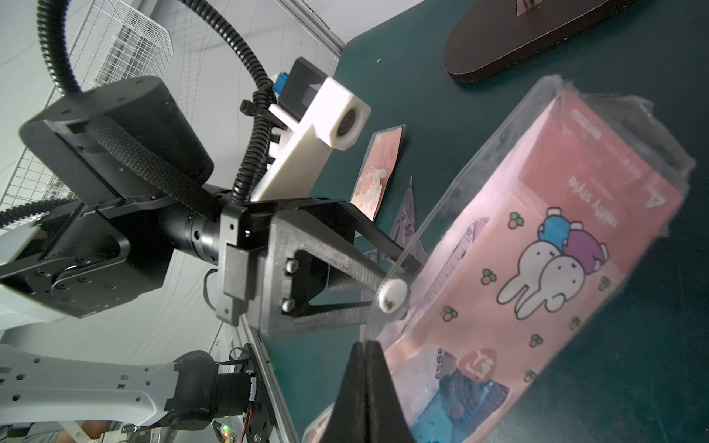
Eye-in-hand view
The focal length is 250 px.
How far is the surface at column 332, row 112 away from the snap button near column 391, row 293? Reply in plain English.
Answer:
About 95 mm apart.
What's the depth of the small pink card near column 378, row 172 in this frame? Reply in plain English.
Answer:
About 393 mm.
Distance between the surface at column 462, row 106 and the surface at column 474, row 107 please
Reply in plain English.
Answer:
About 19 mm, straight-line.
quick check: the snap button near column 391, row 293 or the surface at column 462, row 106 closer to cam? Reply in plain English.
Answer:
Looks like the snap button near column 391, row 293.
How far is the surface at column 140, row 210 to the small pink card near column 378, row 172? Reply in plain English.
Answer:
My estimate is 297 mm.
Camera-wise, the surface at column 474, row 107 or the surface at column 332, row 112, which is closer? Reply in plain English.
Answer:
The closer one is the surface at column 332, row 112.
Let me know the depth of the surface at column 643, row 358. Reply in plain English.
Answer:
Roughly 157 mm from the viewpoint.
